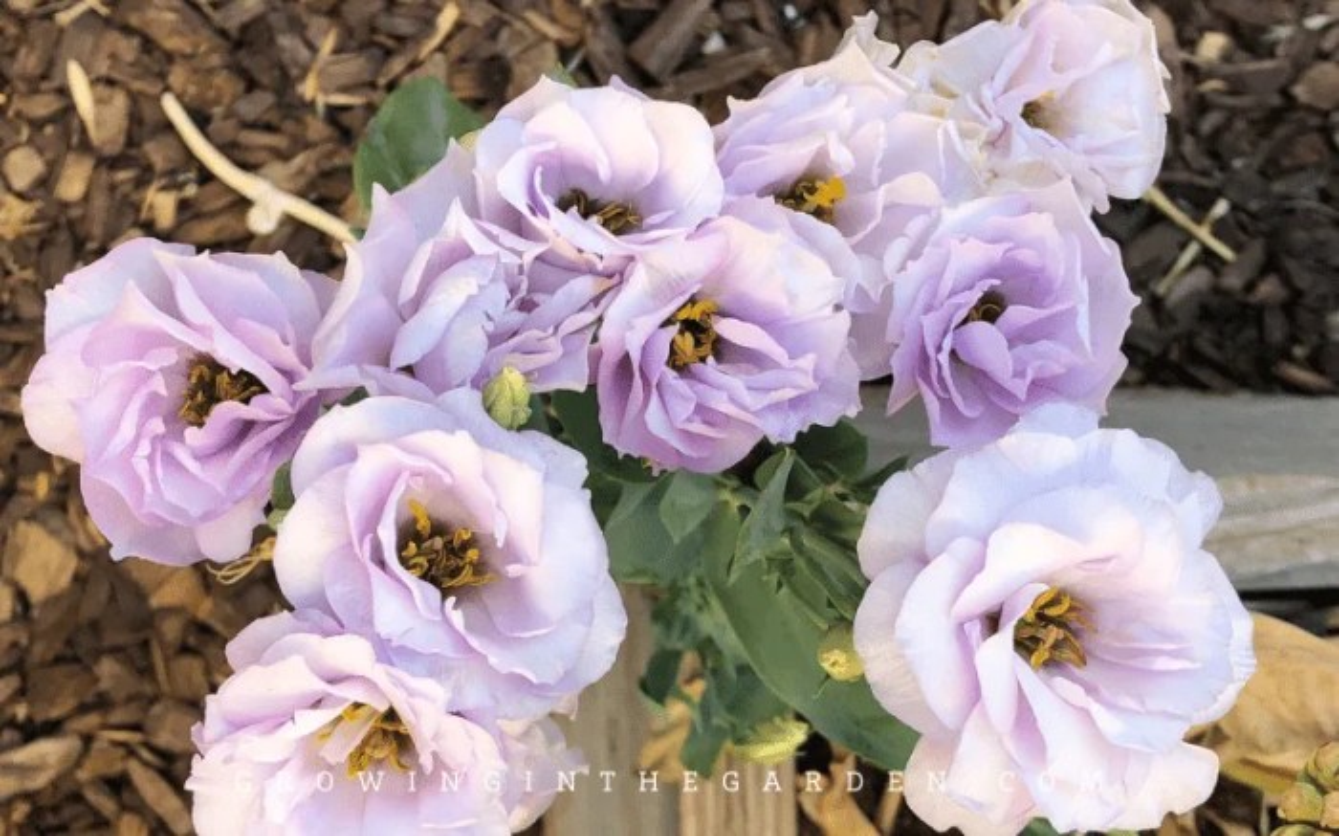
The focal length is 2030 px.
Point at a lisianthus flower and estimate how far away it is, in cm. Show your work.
Position in the image: (454, 551)
Opposite edges: (305, 440), (607, 666)
Span in pixels = sqrt((607 - 305)**2 + (666 - 440)**2) = 377 px
Actual span ~ 6.8 cm
Depth = focal length * actual span / span in pixels = 2030 * 6.8 / 377 = 36.6 cm
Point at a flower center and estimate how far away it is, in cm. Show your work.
Position in the image: (442, 553)
Opposite edges: (412, 530), (482, 584)
Span in pixels = sqrt((482 - 412)**2 + (584 - 530)**2) = 88 px
Actual span ~ 1.7 cm
Depth = focal length * actual span / span in pixels = 2030 * 1.7 / 88 = 39.2 cm
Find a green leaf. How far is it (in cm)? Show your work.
Position in the image: (800, 668)
Opposite edges: (708, 561), (899, 768)
Span in pixels = sqrt((899 - 708)**2 + (768 - 561)**2) = 282 px
Actual span ~ 6.6 cm
Depth = focal length * actual span / span in pixels = 2030 * 6.6 / 282 = 47.5 cm
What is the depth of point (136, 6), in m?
0.66
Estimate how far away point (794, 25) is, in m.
0.68
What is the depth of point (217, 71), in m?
0.66
